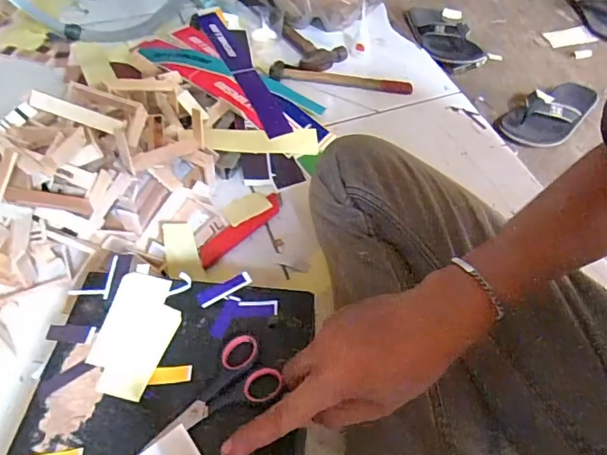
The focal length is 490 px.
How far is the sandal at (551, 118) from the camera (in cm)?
101.4
